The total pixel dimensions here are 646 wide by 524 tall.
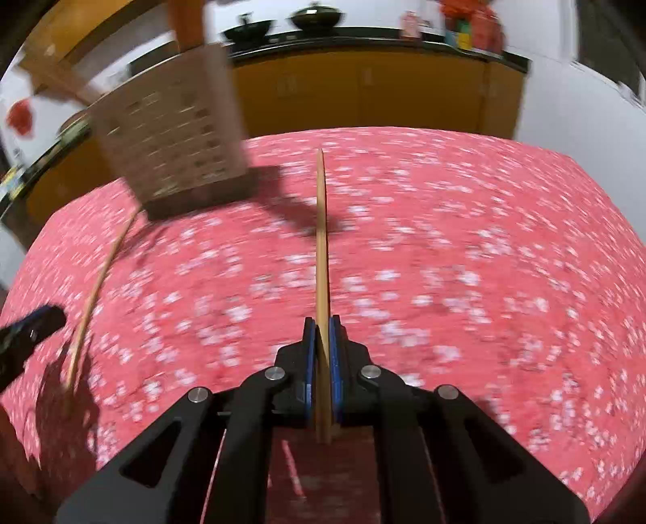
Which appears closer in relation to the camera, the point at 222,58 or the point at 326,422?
the point at 326,422

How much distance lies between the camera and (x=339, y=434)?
0.095 meters

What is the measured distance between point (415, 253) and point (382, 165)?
0.119 m

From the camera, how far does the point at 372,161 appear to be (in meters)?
0.242

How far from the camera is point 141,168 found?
16.9cm

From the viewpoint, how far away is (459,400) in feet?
0.198

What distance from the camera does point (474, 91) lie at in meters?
1.003

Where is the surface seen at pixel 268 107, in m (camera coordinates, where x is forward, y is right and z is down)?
(1.080, -0.277, -0.795)

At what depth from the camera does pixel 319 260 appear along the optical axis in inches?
6.07

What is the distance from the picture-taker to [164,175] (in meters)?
0.183

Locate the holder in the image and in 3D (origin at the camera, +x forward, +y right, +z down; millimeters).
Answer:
(173,133), at (153, -119, -103)

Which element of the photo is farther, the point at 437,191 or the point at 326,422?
the point at 437,191

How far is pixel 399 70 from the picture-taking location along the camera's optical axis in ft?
3.136

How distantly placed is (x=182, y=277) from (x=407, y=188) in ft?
0.653

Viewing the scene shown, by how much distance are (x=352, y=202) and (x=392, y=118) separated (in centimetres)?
128.8

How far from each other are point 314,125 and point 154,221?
1.206 metres

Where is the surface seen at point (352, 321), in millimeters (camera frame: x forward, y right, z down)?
(132, 16, 32)

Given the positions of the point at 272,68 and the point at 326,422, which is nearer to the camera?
the point at 326,422
